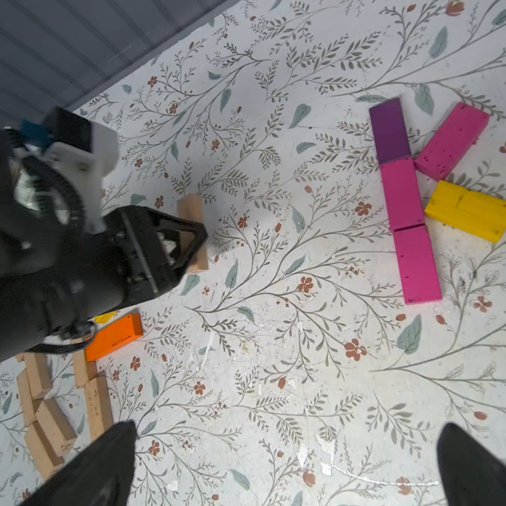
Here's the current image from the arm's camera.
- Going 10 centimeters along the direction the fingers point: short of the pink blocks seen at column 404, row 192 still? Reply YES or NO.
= YES.
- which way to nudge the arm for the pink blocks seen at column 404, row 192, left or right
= right
